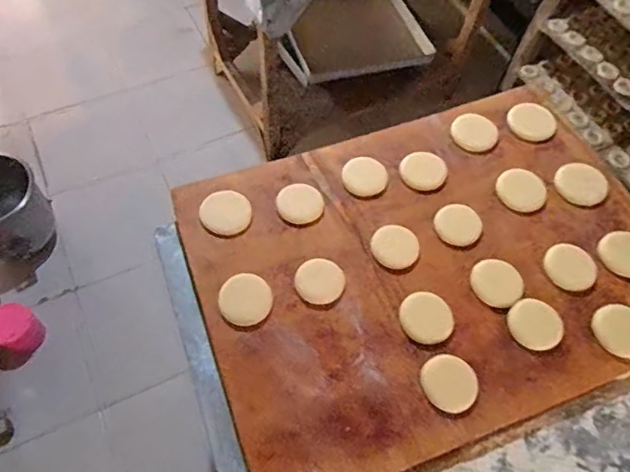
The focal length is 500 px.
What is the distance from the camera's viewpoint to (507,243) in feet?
2.220

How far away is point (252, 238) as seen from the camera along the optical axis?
2.182 ft

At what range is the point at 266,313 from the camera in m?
0.614

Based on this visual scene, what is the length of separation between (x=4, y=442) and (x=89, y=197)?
798 millimetres

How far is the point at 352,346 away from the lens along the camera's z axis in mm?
598

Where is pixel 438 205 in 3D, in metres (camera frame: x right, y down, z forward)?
(0.171, -0.042, 0.704)

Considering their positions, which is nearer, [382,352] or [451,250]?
[382,352]

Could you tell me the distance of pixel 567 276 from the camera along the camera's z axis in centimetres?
65.3

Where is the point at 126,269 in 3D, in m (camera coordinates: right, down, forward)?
(-0.640, 0.113, 1.670)

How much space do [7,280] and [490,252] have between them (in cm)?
156.3

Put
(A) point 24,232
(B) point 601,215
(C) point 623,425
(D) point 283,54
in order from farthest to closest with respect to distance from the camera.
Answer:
(D) point 283,54 > (A) point 24,232 > (B) point 601,215 > (C) point 623,425

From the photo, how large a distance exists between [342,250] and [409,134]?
0.240m

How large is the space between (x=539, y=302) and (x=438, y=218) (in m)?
0.163

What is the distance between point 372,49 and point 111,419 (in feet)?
5.193

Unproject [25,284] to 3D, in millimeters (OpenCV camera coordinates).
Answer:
(-959, 161, 1626)

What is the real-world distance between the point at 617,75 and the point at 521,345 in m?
1.317

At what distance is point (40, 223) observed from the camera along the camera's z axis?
1.593 meters

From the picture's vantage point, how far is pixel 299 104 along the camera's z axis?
6.327 ft

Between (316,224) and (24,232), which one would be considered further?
(24,232)

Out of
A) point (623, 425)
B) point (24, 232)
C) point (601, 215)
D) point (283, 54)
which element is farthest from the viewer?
point (283, 54)

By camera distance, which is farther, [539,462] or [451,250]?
[451,250]

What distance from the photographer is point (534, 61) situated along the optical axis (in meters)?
1.881

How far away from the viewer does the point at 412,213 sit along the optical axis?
694 mm
